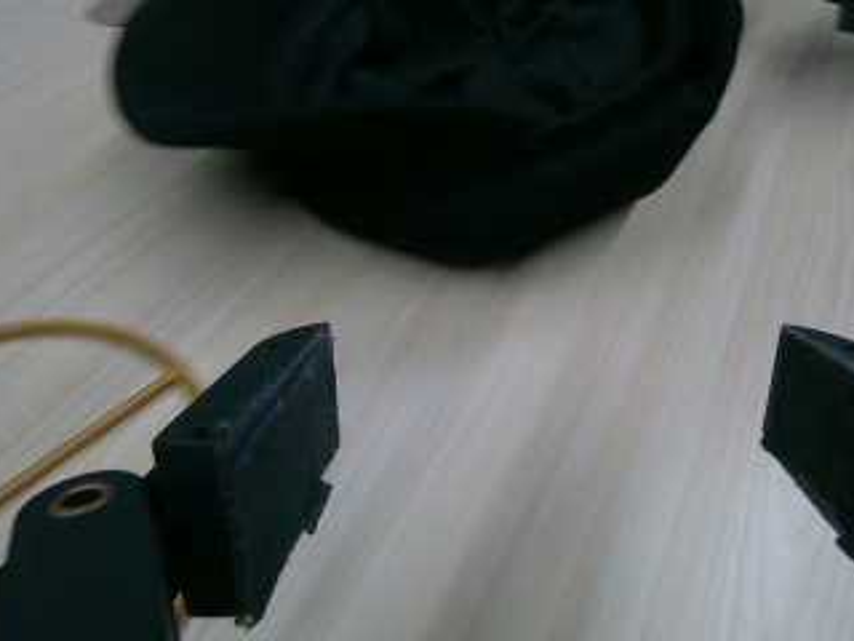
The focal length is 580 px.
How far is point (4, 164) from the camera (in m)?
0.279
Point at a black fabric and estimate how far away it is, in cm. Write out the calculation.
Position in the image: (471, 108)
Endpoints: (137, 132), (700, 132)
Size in pixels = 700 − 137 = 563 px
Actual size ≈ 21.5 cm
Depth = focal length × actual size ÷ size in pixels = 580 × 21.5 ÷ 563 = 22.1 cm
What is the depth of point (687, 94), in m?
0.230
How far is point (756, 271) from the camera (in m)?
0.259
